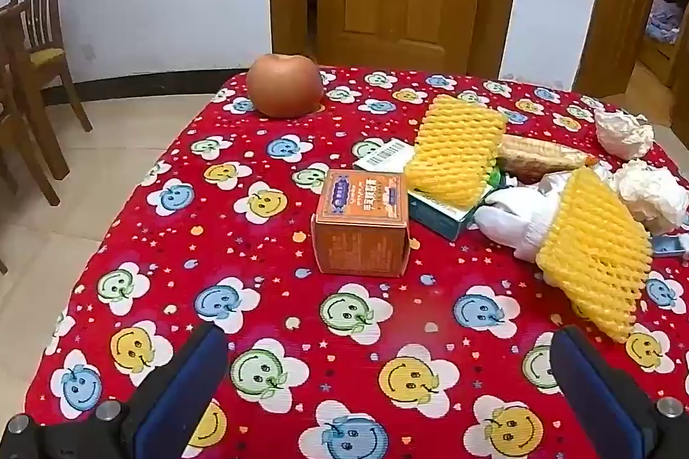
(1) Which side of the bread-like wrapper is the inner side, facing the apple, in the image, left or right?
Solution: Left.
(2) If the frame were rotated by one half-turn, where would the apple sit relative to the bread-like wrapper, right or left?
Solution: Right.
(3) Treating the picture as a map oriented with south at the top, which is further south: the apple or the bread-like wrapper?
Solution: The apple.
